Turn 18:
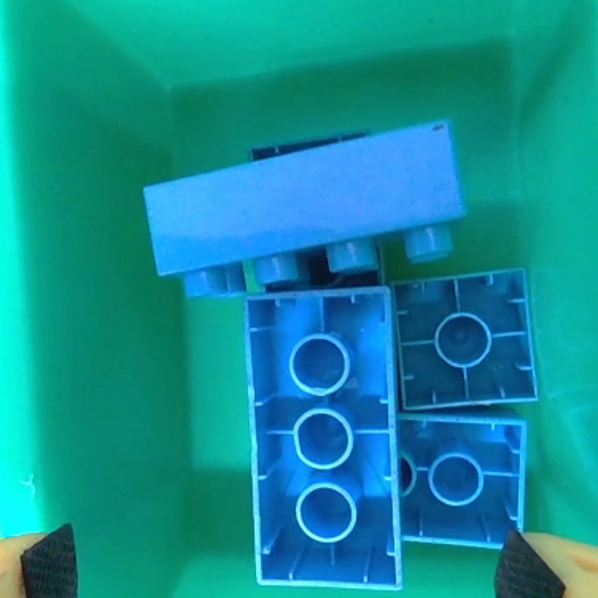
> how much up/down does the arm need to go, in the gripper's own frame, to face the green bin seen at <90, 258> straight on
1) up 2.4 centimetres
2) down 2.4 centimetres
1
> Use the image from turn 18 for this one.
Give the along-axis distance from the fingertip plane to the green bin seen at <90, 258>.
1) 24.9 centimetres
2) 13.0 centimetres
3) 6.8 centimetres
3
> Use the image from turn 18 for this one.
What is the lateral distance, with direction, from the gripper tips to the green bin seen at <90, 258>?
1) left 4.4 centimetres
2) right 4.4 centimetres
1
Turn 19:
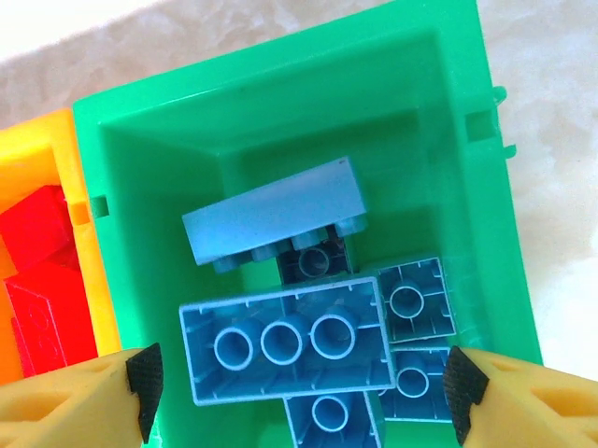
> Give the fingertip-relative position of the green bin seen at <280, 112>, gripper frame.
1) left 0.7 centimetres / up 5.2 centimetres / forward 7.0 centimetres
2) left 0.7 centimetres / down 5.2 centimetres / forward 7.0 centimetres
1
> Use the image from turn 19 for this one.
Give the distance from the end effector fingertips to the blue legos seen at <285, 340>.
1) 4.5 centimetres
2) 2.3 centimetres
2
